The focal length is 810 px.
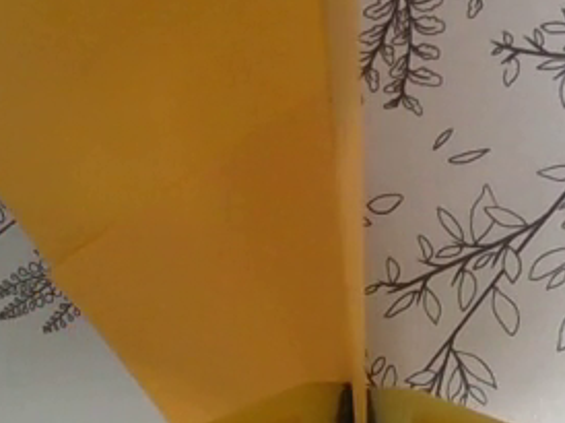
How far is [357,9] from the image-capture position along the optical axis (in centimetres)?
11.4

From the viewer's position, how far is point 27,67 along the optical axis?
0.415 feet

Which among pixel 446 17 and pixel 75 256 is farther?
pixel 75 256

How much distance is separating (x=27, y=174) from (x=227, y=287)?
37 millimetres

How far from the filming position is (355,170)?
119 millimetres

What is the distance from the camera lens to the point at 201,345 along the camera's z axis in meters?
0.130

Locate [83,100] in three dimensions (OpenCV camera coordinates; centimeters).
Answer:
(-3.1, -1.7, 12.6)

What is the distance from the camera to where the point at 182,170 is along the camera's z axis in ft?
0.410

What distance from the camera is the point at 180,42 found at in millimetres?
121

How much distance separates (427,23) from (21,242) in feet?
0.239

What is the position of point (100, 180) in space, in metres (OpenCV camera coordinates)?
(-0.028, -0.005, 0.128)

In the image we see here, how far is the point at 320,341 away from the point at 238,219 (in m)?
0.023

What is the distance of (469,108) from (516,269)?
2.5 cm

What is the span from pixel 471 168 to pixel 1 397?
3.38 inches

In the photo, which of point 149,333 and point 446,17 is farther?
point 149,333

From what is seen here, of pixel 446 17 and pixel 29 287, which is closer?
pixel 446 17

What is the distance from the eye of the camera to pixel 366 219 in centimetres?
12.1

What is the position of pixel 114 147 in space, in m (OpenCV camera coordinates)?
(-0.026, -0.010, 0.126)

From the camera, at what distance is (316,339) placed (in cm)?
12.6

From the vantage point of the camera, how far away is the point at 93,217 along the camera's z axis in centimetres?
13.0
